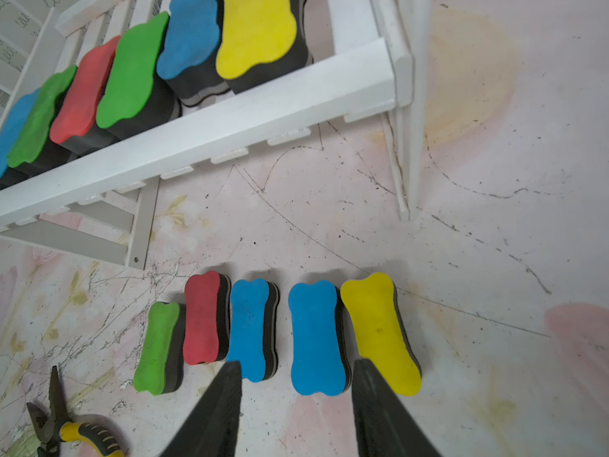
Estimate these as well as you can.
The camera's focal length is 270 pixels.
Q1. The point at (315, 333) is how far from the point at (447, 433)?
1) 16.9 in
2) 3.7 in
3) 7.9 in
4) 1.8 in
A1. 2) 3.7 in

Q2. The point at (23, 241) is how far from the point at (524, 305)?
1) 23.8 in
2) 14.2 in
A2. 2) 14.2 in

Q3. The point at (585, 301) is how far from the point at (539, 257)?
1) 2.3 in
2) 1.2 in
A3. 2) 1.2 in

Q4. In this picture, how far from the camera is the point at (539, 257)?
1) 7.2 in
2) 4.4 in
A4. 1) 7.2 in

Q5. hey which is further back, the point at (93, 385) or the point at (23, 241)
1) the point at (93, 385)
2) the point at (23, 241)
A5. 1) the point at (93, 385)

